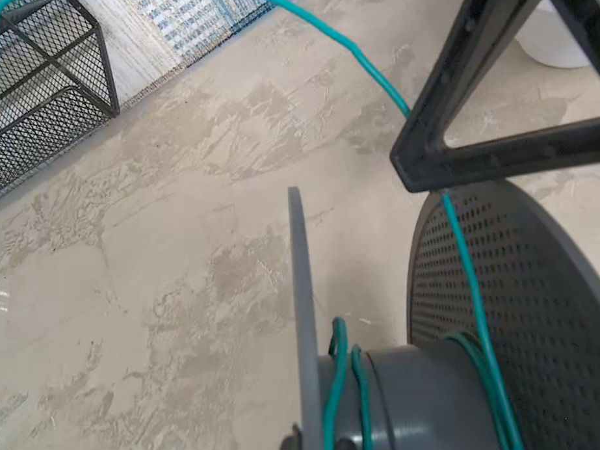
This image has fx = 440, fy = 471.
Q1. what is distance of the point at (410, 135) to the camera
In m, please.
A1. 0.136 meters

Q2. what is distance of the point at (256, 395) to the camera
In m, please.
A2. 0.316 meters

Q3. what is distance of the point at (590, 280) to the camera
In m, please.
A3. 0.091 meters

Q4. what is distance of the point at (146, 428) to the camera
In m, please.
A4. 0.343 meters

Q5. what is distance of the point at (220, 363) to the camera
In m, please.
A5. 0.338 meters

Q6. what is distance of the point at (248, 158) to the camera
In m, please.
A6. 0.406 meters

